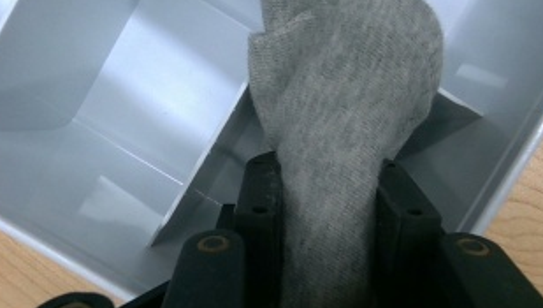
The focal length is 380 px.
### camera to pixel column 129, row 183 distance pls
about 13.9 cm

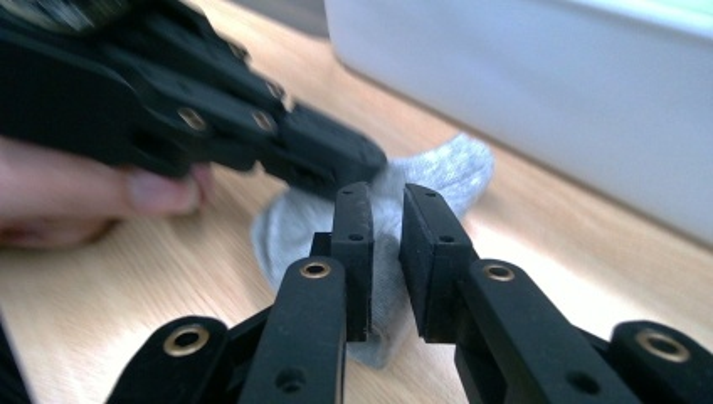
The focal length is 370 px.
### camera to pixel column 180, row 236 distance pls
about 16.2 cm

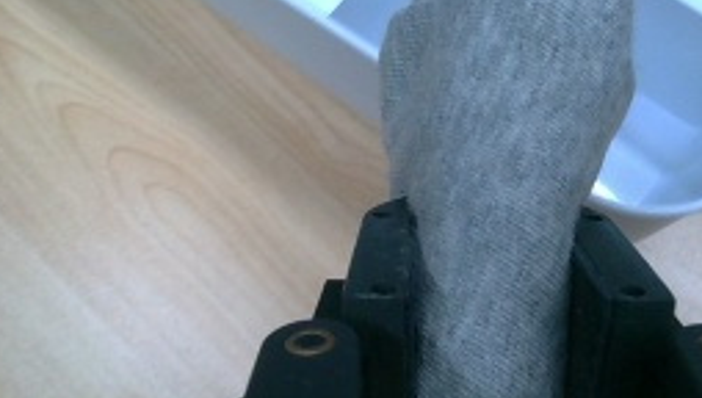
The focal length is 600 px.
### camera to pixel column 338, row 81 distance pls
about 20.7 cm

